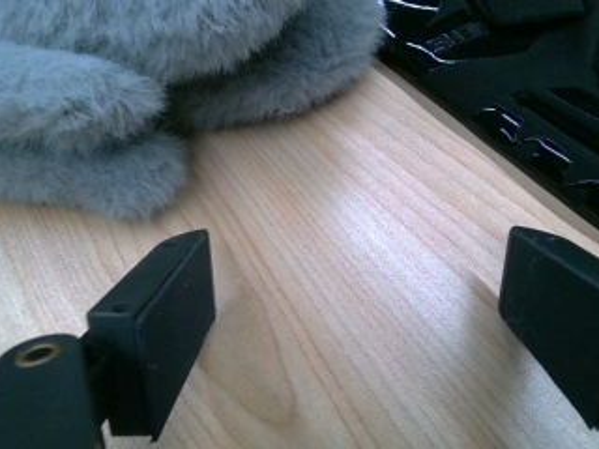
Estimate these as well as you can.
I need to know: is the point at column 467, row 318 nearer the camera than the point at column 379, row 131 is? (Y/N)

Y

I need to know: is the point at column 508, row 191 nearer the camera than the point at column 195, row 328 is? (Y/N)

N

I need to know: is the point at column 8, row 94 nearer the camera than the point at column 461, row 57 is? (Y/N)

Y

So how far away from us is the point at column 259, row 279 in this picture?

111 millimeters

